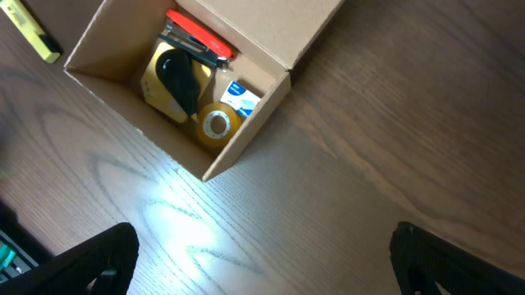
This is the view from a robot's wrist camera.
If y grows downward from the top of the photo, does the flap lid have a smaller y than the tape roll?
Yes
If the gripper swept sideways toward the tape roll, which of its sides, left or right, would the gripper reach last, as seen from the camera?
Left
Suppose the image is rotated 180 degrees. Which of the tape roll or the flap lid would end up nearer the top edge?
The tape roll
